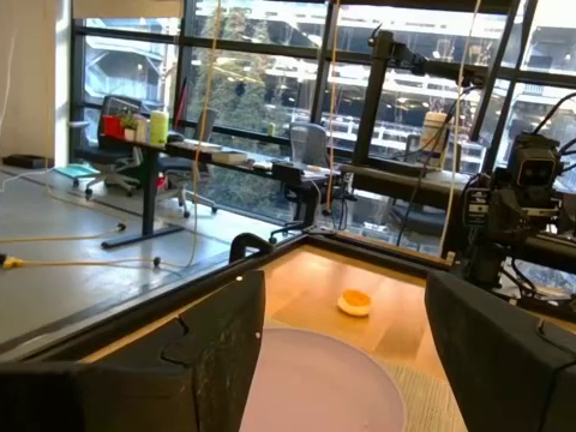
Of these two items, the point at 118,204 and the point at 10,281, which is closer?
the point at 10,281

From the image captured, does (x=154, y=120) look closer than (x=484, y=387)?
No

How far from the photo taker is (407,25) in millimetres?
2997

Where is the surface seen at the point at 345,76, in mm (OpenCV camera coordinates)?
(495, -1201, 3326)

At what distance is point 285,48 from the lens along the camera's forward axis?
11.804ft

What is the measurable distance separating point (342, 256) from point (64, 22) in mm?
5074

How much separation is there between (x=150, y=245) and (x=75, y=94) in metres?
2.703

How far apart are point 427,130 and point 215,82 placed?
2982mm

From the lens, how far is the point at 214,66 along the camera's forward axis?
12.602ft

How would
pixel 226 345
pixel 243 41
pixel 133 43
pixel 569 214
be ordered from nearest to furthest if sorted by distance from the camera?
pixel 226 345 < pixel 569 214 < pixel 243 41 < pixel 133 43

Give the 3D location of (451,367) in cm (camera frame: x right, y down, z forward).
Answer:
(4.1, 3.8, 9.4)

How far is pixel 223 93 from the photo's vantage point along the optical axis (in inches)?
155.42

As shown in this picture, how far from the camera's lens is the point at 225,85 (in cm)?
392.7

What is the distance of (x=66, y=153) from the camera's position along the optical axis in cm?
487.4

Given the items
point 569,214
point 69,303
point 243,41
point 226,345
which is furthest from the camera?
point 243,41

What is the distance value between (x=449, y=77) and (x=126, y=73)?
161.26 inches

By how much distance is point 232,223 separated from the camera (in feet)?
12.529

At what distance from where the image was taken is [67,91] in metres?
4.725

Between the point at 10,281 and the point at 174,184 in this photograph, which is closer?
the point at 10,281

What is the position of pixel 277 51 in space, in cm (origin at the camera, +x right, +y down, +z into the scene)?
(-8.9, -153.1, 363.2)

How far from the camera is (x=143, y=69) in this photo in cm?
431.0

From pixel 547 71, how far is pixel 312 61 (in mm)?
1897

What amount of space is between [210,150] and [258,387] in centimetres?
229.7
